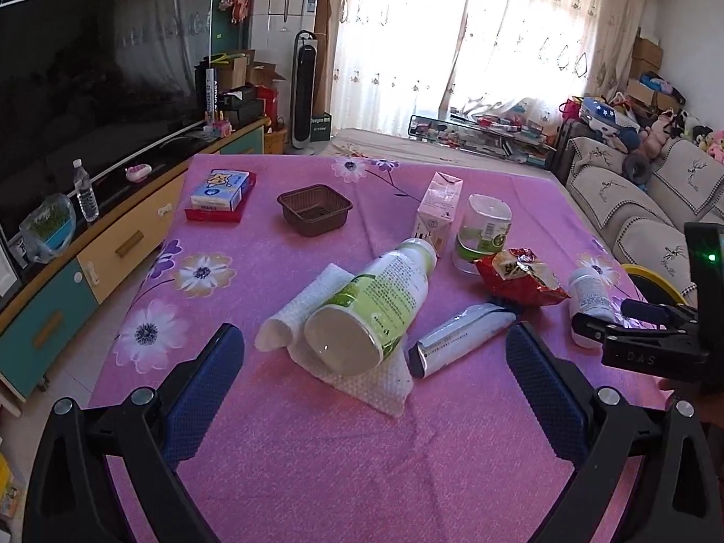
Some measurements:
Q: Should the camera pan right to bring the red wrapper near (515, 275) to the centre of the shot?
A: yes
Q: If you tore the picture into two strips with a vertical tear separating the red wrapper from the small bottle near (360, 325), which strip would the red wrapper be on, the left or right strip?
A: right
